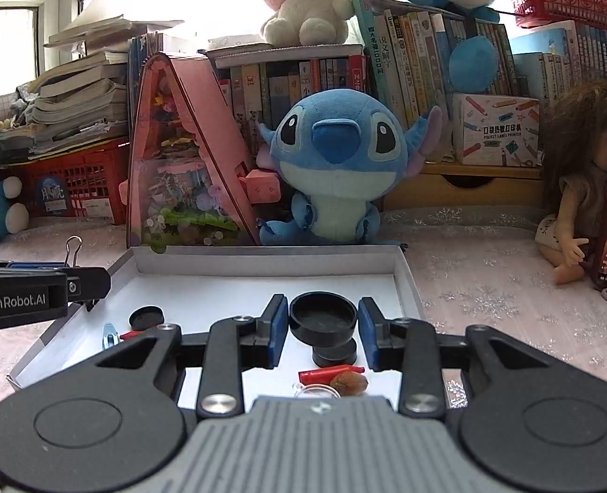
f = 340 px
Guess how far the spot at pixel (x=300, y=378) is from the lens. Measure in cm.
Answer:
approximately 23.0 cm
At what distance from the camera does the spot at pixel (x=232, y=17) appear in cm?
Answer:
approximately 56.7 cm
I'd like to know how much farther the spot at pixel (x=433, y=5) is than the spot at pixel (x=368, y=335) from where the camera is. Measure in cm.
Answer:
approximately 28.6 cm
